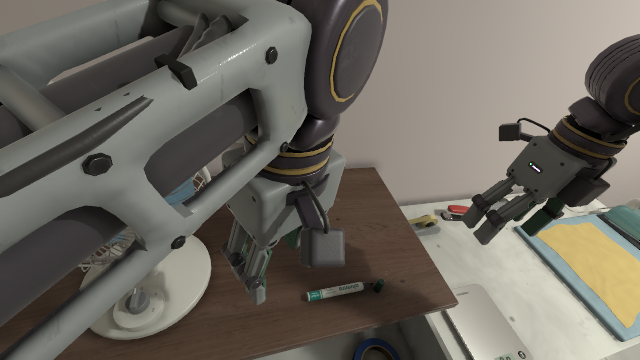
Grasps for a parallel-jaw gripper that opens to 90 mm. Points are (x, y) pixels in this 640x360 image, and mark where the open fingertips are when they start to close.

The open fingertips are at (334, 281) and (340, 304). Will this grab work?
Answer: Yes

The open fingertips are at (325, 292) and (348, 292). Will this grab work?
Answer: No

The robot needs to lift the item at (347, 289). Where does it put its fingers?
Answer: [[341, 280], [346, 300]]

